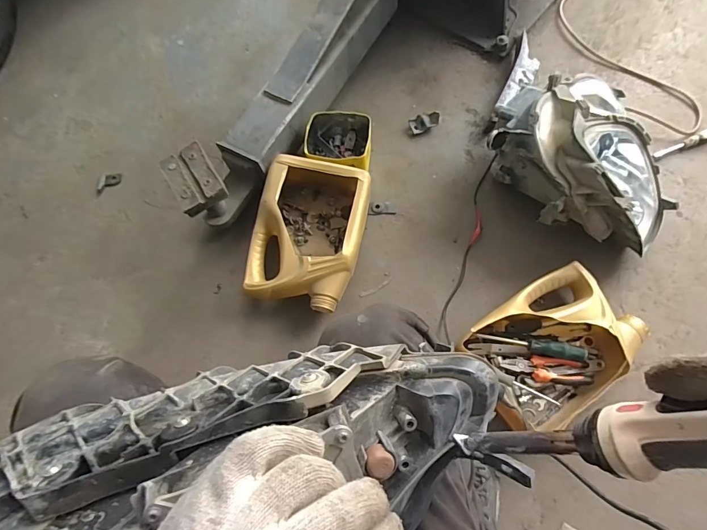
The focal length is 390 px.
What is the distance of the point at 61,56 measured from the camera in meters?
1.071

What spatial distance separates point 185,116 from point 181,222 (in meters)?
0.299

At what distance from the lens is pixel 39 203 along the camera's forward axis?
0.904 meters

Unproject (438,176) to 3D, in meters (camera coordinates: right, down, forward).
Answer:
(0.190, -0.196, 0.868)

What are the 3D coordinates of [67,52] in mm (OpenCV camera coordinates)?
(-779, -578, 1081)

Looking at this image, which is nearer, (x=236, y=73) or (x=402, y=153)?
(x=402, y=153)

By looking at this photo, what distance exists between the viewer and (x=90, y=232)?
0.855 metres

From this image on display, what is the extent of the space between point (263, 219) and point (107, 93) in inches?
24.17

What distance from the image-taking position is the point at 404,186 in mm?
862

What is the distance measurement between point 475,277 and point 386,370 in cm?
54.7

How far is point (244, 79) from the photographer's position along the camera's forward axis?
1.022 meters

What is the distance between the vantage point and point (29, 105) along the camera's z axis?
39.09 inches

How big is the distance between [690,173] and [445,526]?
0.948m

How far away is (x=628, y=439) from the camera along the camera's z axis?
0.513 ft

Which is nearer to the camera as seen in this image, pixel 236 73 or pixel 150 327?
pixel 150 327

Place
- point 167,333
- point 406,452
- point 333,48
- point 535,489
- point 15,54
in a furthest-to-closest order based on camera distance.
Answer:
point 15,54 > point 333,48 > point 167,333 > point 535,489 > point 406,452

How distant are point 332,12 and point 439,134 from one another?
34.7 centimetres

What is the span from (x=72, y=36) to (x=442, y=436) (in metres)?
1.399

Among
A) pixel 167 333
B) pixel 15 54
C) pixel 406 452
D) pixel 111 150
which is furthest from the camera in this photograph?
pixel 15 54

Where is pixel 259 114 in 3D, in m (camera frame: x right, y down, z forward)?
(-0.192, -0.306, 0.806)

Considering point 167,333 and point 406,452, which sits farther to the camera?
point 167,333

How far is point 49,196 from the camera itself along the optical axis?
0.906 meters

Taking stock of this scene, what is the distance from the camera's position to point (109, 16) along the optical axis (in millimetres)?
1102
